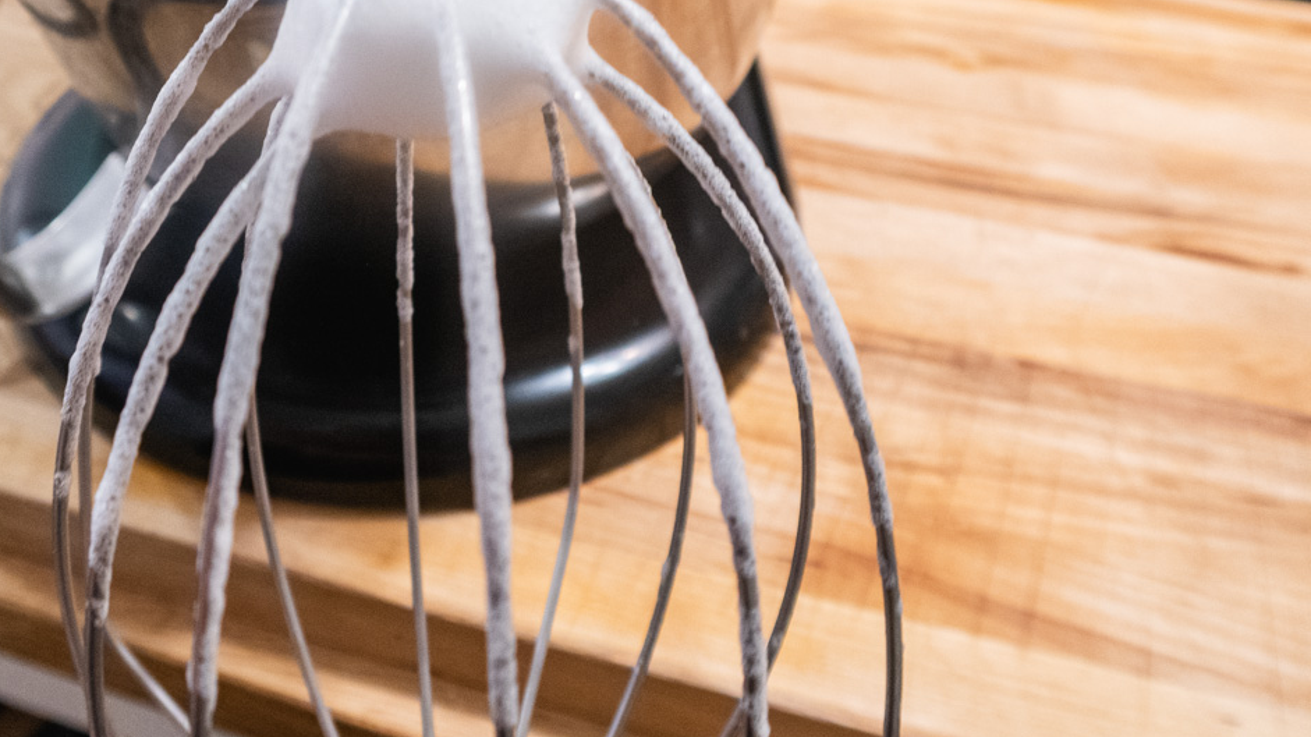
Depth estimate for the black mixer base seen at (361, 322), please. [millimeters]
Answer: 406 mm
